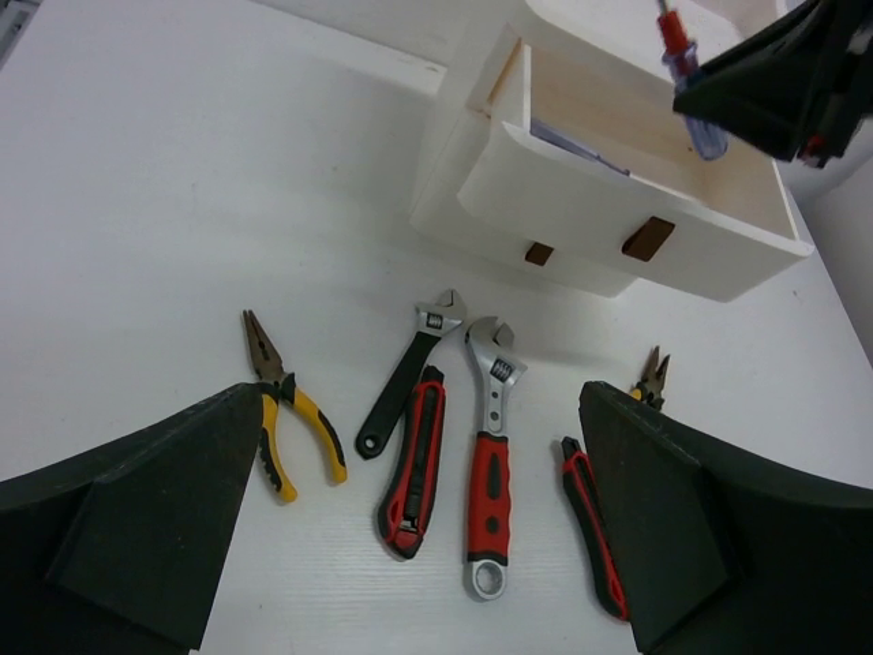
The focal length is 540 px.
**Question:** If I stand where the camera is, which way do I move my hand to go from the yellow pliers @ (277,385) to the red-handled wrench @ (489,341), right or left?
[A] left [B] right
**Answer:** B

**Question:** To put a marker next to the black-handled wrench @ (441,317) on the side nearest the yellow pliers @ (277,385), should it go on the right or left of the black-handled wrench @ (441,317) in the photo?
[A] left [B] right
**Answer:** A

